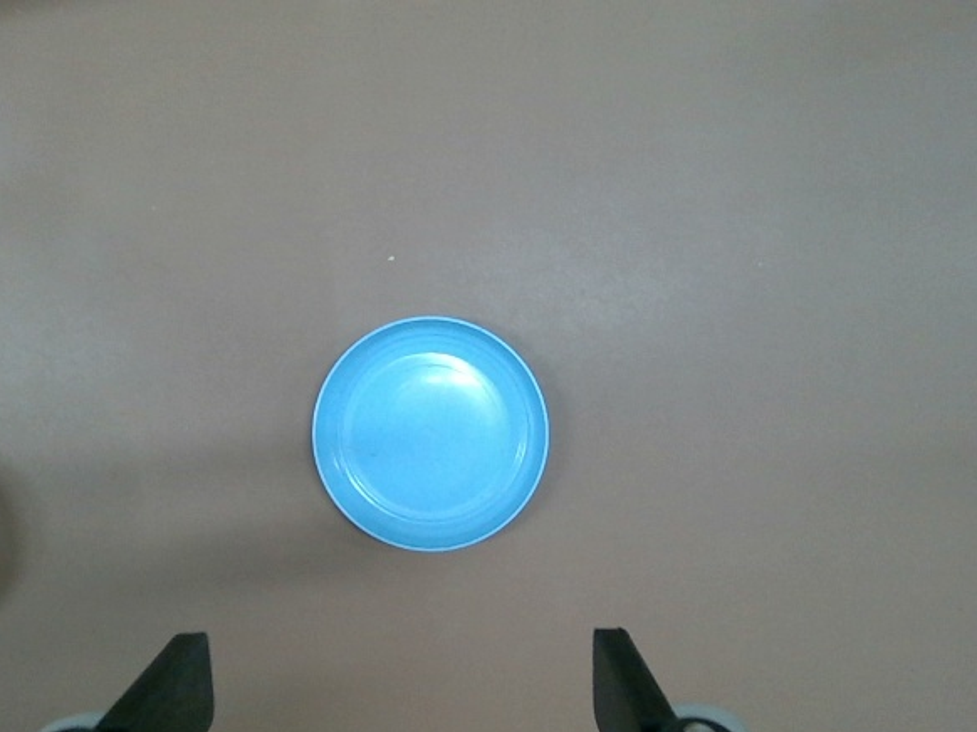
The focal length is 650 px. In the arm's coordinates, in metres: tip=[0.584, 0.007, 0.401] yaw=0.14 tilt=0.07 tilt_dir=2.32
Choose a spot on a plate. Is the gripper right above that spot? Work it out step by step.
Plate: at (432, 423)
Spot straight below the gripper: (446, 447)
Offset right in the image ≈ -0.012 m
Offset up in the image ≈ 0.020 m
Image right, in the arm's axes = (cos(yaw), sin(yaw)) = (cos(0.14), sin(0.14)) = (0.990, 0.140)
Image up, in the arm's axes = (-sin(yaw), cos(yaw)) = (-0.140, 0.990)
Move = offset right × image right + offset up × image up = -0.012 × (0.990, 0.140) + 0.020 × (-0.140, 0.990) = (-0.015, 0.018) m
New position = tip + move = (0.584, 0.007) + (-0.015, 0.018) = (0.569, 0.025) m
Length of the move = √((-0.015)² + 0.018²) = 0.023 m
Lined up (within 0.02 m)? 0.023 ≥ 0.02, so no
